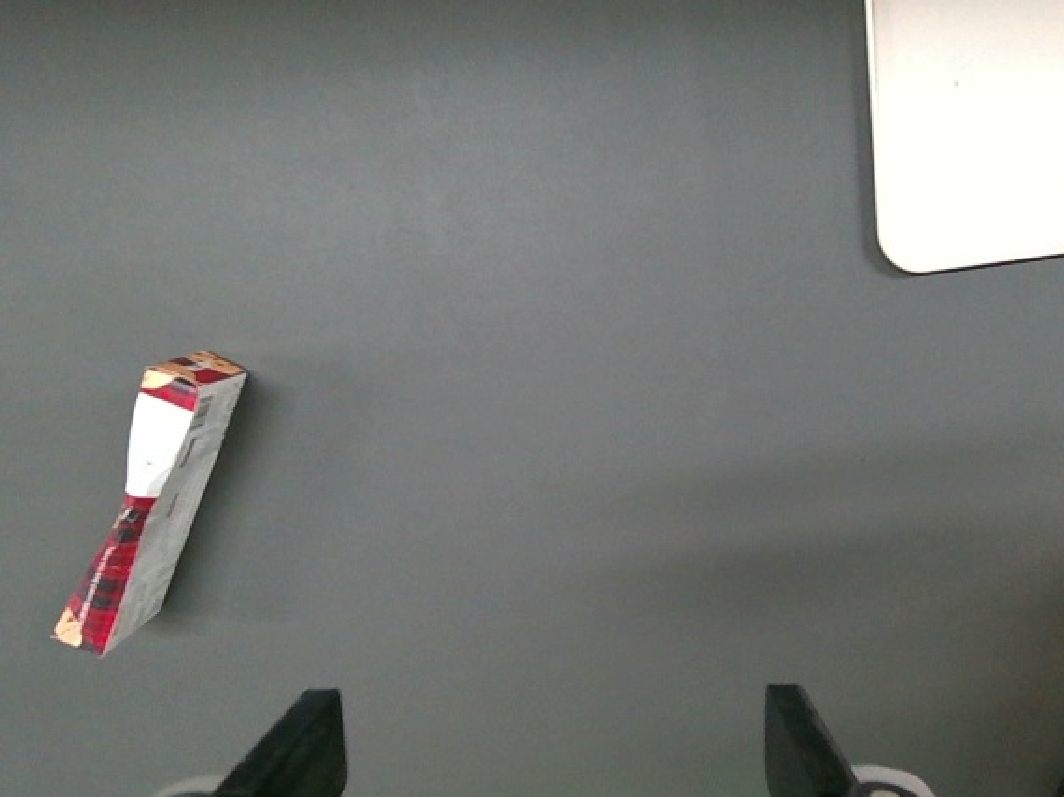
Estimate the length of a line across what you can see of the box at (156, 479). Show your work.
Real size ≈ 25.0 cm
Edges: (91, 653), (204, 352)
Apparent size = √((204 - 91)² + (653 - 352)²) = 322 px
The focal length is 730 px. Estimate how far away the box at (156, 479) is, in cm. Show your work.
Distance = focal length · real size / apparent size = 730 · 25.0 / 322 = 56.7 cm
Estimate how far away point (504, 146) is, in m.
0.552
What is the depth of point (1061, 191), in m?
0.558
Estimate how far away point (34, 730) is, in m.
0.665
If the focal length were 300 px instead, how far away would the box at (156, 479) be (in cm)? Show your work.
Distance = focal length · real size / apparent size = 300 · 25.0 / 322 = 23.3 cm
